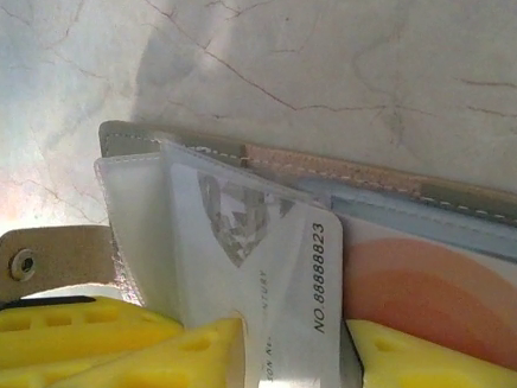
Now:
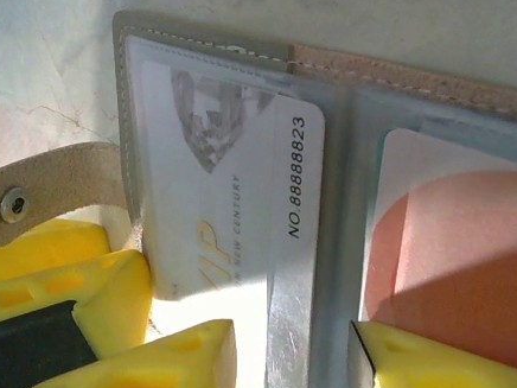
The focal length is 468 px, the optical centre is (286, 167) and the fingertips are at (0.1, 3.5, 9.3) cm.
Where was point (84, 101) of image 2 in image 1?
[61, 178]
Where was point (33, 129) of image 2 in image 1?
[23, 198]
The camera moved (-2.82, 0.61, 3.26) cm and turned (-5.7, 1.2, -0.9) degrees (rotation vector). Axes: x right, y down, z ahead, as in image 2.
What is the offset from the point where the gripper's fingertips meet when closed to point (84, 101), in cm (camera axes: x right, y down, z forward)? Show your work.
Match in image 1: (61, 178)
Lens distortion: small
Corrected for the turn = (61, 178) rotated by (5.7, -1.2, 0.9) degrees = (48, 128)
Disparity in x = 48 - 84 = -36 px
Pixels from centre = 48 - 286 = -238 px
Depth = (focal length * move right - pixels from centre * move ahead) / disparity = (468 * (-2.82) - (-238) * 3.26) / (-36) = (-1319.76 - (-775.88)) / (-36) = -543.88 / (-36) = 15.1 cm
Right of the camera = (x - centre x) * depth / focal length = (84 - 286) * 15.1 / 468 = -6.5 cm
Down from the camera = (y - centre y) * depth / focal length = (101 - 167) * 15.1 / 468 = -2.1 cm
Offset = (right, down, depth) - fingertips = (-6.5, -2.1, 15.1) - (0.1, 3.5, 9.3) = (-6.6, -5.6, 5.8) cm
Between the fingers? no
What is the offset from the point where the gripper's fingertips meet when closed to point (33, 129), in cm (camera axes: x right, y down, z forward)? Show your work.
Match in image 1: (23, 198)
Lens distortion: small
Corrected for the turn = (23, 198) rotated by (5.7, -1.2, 0.9) degrees = (10, 147)
Disparity in x = 10 - 33 = -23 px
Pixels from centre = 10 - 286 = -276 px
Depth = (focal length * move right - pixels from centre * move ahead) / disparity = (468 * (-2.82) - (-276) * 3.26) / (-23) = (-1319.76 - (-899.76)) / (-23) = -420 / (-23) = 18.3 cm
Right of the camera = (x - centre x) * depth / focal length = (33 - 286) * 18.3 / 468 = -9.9 cm
Down from the camera = (y - centre y) * depth / focal length = (129 - 167) * 18.3 / 468 = -1.5 cm
Offset = (right, down, depth) - fingertips = (-9.9, -1.5, 18.3) - (0.1, 3.5, 9.3) = (-10.0, -5.0, 9.0) cm
Between the fingers? no
